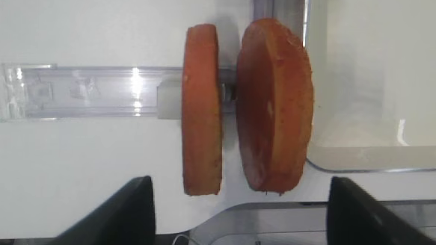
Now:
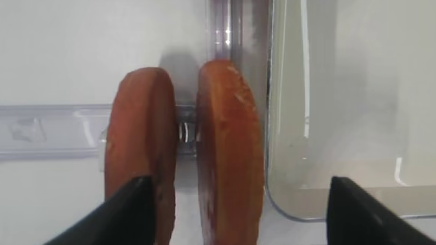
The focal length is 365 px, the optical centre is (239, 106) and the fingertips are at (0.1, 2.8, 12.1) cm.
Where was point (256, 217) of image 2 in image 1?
[306, 143]
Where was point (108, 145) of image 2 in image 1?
[184, 77]
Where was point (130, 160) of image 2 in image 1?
[205, 88]
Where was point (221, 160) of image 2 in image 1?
[278, 90]
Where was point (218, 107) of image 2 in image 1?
[273, 49]
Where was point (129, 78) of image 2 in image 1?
[193, 29]
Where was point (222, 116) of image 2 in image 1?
[277, 56]
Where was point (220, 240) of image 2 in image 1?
[274, 163]
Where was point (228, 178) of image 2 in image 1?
[285, 106]
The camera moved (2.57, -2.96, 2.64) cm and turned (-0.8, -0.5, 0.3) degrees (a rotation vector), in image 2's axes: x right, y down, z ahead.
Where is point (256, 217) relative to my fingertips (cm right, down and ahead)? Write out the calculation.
In image 1: (306, 143)
Lens distortion: small
Corrected for the turn = (306, 143) rotated by (0.8, 0.5, -0.3) degrees = (309, 138)
Disparity in y = 138 − 217 = -79 px
Pixels from centre = 138 − 106 = 32 px
Depth = (focal length × move down − pixels from centre × move ahead) / disparity = (365 × (-2.96) − 32 × 2.64) / (-79) = (-1080.4 − 84.48) / (-79) = -1164.88 / (-79) = 14.7 cm
Right of the camera = (x − centre x) × depth / focal length = (256 − 239) × 14.7 / 365 = 0.7 cm
Down from the camera = (y − centre y) × depth / focal length = (217 − 106) × 14.7 / 365 = 4.5 cm
Offset = (right, down, depth) − fingertips = (0.7, 4.5, 14.7) − (0.1, 2.8, 12.1) = (0.6, 1.7, 2.6) cm
Would closing now pinch that exact spot? no
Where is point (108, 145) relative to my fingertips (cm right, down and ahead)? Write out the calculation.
In image 1: (184, 77)
Lens distortion: small
Corrected for the turn = (184, 77) rotated by (0.8, 0.5, -0.3) degrees = (187, 72)
Disparity in x = 187 − 108 = 79 px
Pixels from centre = 187 − 239 = -52 px
Depth = (focal length × move right − pixels from centre × move ahead) / disparity = (365 × 2.57 − (-52) × 2.64) / 79 = (938.05 − (-137.28)) / 79 = 1075.33 / 79 = 13.6 cm
Right of the camera = (x − centre x) × depth / focal length = (108 − 239) × 13.6 / 365 = -4.9 cm
Down from the camera = (y − centre y) × depth / focal length = (145 − 106) × 13.6 / 365 = 1.5 cm
Offset = (right, down, depth) − fingertips = (-4.9, 1.5, 13.6) − (0.1, 2.8, 12.1) = (-5.0, -1.3, 1.5) cm
Would closing now pinch that exact spot? no
